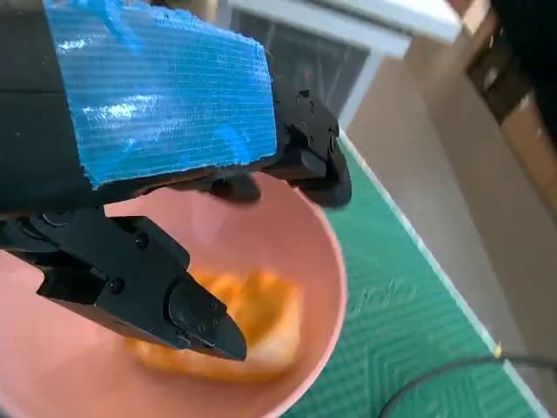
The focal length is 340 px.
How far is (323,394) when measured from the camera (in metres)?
0.251

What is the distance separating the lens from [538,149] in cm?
196.7

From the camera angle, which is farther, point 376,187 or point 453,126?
point 453,126

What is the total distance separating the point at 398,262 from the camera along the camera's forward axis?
0.360 meters

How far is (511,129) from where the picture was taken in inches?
85.00

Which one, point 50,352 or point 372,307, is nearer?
point 50,352

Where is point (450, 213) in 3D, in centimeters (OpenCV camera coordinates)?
(83.3, 1.2, 163.7)

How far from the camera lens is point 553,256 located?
1.627m

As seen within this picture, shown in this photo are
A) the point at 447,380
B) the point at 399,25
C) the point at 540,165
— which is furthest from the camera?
the point at 540,165

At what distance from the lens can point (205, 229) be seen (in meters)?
0.278

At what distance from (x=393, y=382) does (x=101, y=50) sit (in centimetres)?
29.8

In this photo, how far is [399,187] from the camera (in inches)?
65.51

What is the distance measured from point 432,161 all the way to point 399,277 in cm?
175.2

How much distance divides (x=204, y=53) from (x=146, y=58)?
0.012 m

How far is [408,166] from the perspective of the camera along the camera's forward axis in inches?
71.01

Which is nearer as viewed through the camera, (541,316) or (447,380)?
(447,380)

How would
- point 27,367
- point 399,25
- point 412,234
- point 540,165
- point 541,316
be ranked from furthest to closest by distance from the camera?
point 540,165
point 541,316
point 399,25
point 412,234
point 27,367

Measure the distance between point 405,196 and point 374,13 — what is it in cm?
93.1

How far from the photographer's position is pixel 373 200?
41.8cm

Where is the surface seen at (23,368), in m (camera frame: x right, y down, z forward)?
(-0.114, 0.070, 0.151)

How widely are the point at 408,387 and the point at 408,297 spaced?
0.088m

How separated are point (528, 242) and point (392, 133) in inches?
34.93

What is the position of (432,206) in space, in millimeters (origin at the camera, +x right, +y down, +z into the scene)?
(748, -21, 1636)
